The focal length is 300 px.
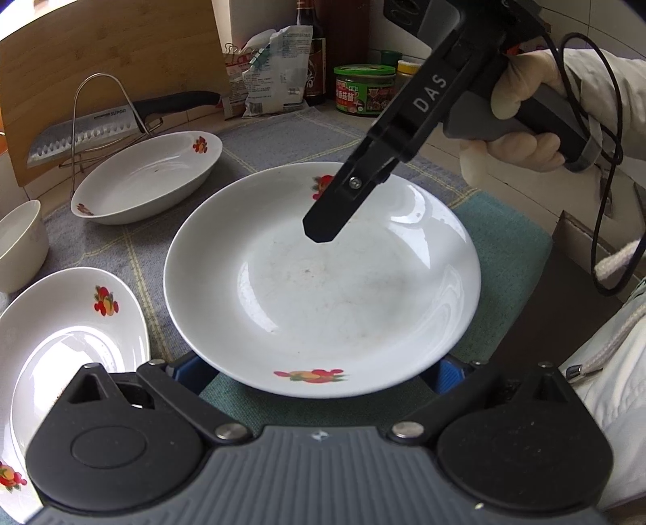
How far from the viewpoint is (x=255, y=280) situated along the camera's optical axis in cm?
18.0

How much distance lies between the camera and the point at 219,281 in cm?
17.2

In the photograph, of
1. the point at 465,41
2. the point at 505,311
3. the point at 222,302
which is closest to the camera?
the point at 465,41

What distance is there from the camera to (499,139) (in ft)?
0.485

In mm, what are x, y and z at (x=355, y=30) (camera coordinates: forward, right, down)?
(429, 65, -456)

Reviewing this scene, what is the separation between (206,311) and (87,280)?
0.347 feet

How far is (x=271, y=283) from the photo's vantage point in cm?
17.9

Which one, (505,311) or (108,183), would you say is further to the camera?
(108,183)

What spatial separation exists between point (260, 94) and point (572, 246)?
1.669ft

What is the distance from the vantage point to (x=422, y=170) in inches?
12.25

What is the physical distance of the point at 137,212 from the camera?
218mm

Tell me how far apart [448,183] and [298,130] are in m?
0.222

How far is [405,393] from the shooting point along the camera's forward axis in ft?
0.481

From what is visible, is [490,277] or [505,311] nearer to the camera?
[505,311]

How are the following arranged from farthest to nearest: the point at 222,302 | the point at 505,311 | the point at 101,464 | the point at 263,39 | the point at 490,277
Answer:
the point at 263,39, the point at 490,277, the point at 505,311, the point at 222,302, the point at 101,464

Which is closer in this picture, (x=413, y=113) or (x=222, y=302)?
(x=413, y=113)

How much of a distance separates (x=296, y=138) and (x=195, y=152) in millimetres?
132

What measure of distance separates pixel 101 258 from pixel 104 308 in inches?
3.33

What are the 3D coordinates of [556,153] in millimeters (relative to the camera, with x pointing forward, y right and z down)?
(142, 156, -79)

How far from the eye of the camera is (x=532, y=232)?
24.2cm

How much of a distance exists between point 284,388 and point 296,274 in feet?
0.297

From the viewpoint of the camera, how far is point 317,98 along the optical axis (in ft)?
1.570

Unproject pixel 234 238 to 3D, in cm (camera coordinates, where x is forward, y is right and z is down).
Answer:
(19.5, -5.7, -2.2)
